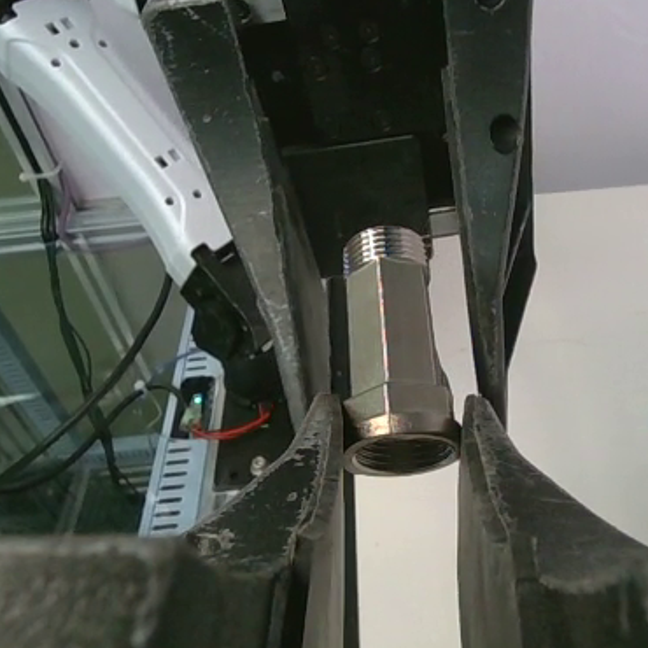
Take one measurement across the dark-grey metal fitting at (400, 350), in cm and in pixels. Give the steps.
True size ≈ 5.8 cm
Edge pixels: (399, 228), (402, 473)
Size in the image = sqrt((402 - 399)^2 + (473 - 228)^2) = 245 px
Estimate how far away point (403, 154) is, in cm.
20.2
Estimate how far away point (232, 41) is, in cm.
16.4
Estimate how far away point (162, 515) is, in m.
0.479
